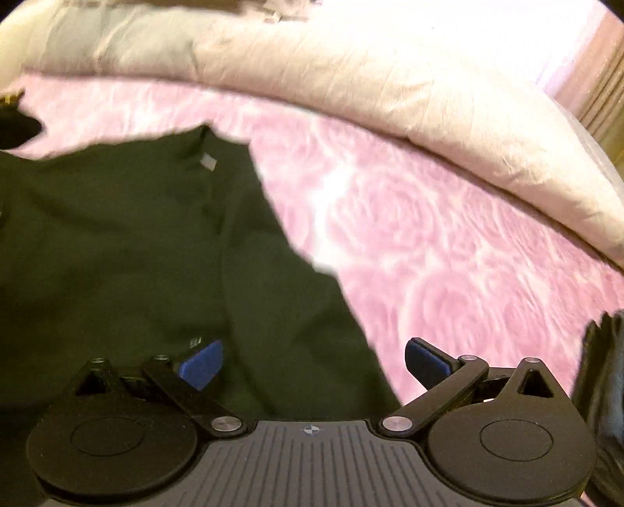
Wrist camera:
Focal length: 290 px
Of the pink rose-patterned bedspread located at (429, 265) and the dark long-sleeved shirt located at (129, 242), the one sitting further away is the pink rose-patterned bedspread.
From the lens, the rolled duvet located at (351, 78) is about thirty-five centimetres away.
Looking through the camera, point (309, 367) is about nineteen centimetres away.
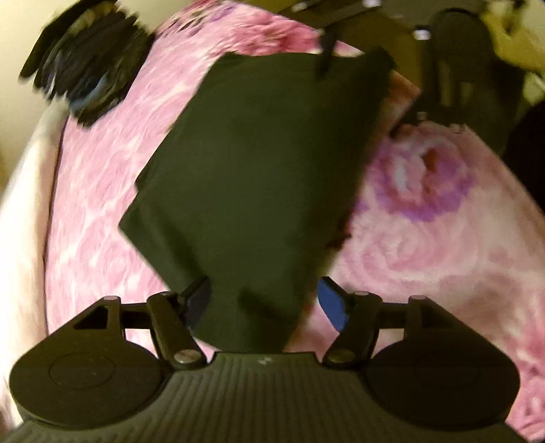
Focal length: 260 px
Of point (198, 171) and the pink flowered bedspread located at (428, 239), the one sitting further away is point (198, 171).
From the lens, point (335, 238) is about twenty-three centimetres away.
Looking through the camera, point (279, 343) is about twenty-one centimetres away.
